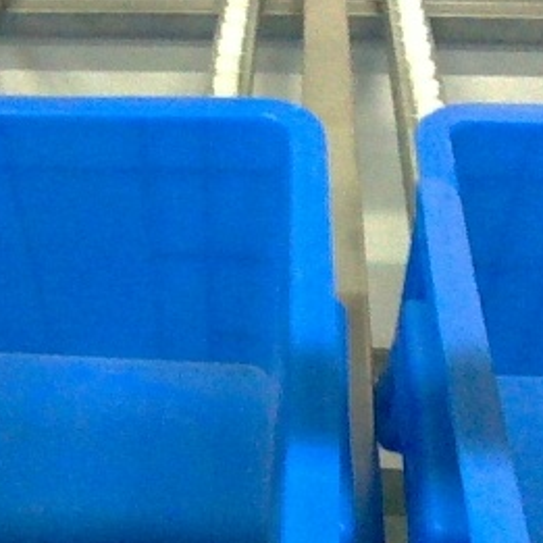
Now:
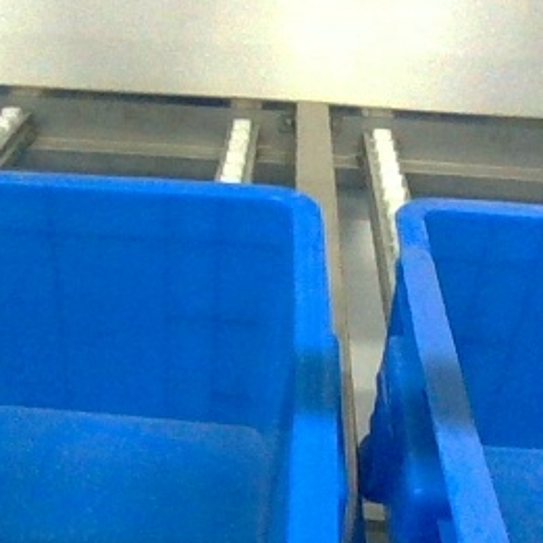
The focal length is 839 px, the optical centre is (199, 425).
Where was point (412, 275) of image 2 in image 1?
[435, 222]
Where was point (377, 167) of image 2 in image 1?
[398, 16]
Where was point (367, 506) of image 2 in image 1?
[385, 458]
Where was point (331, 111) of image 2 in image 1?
out of view
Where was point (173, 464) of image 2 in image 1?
[170, 417]
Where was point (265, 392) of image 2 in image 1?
[269, 331]
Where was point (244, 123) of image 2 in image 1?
out of view
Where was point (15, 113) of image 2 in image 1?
out of view
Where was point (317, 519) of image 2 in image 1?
out of view
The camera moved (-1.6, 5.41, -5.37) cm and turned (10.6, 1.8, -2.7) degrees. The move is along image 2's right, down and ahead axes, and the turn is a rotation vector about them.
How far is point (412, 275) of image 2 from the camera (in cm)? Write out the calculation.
Match in image 1: (435, 222)
Lens distortion: small
With the camera's turn undone = (435, 222) rotated by (-10.6, -1.8, 2.7) degrees = (407, 392)
Disparity in y = 392 - 275 = 117 px
Pixels from centre = 392 - 425 = -33 px
Depth = (focal length × move down - pixels from centre × move ahead) / disparity = (839 × 5.41 - (-33) × (-5.37)) / 117 = (4538.99 - 177.21) / 117 = 4361.78 / 117 = 37.3 cm
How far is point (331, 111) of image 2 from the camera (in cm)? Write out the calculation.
Match in image 1: out of view, so can't triangulate
Estimated depth ≈ 100.6 cm
